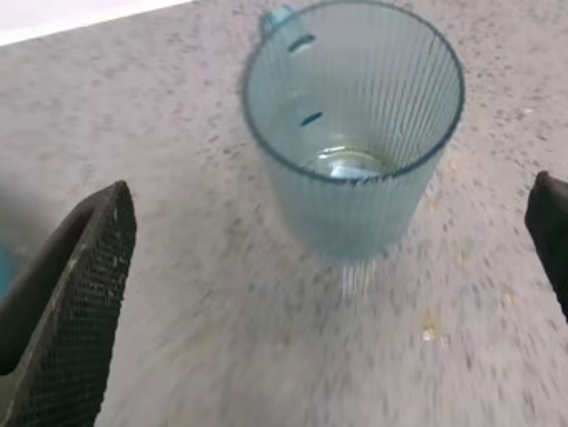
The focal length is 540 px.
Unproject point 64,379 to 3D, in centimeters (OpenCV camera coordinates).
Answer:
(-3.4, 2.6, 8.4)

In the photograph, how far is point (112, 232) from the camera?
107 mm

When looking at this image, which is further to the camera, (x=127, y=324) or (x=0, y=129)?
(x=0, y=129)

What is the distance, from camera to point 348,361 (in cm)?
27.0

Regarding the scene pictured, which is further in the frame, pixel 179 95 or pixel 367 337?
pixel 179 95

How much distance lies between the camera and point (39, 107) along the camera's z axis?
1.166 ft

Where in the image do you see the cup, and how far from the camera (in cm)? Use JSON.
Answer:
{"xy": [350, 119], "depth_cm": 29.0}

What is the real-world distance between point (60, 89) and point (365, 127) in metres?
0.208

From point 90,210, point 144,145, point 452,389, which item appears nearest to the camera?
point 90,210

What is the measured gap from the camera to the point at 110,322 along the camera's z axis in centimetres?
10.4

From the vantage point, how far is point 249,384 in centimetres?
27.0

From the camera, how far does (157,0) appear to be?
0.375 m

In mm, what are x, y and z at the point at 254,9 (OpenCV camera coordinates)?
(-20, -138, 365)

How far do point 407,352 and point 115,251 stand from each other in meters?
0.197

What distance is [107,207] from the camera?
105 mm

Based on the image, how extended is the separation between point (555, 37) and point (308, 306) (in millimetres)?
230

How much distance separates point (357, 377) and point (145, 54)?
0.247m

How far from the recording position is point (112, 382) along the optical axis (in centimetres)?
27.6
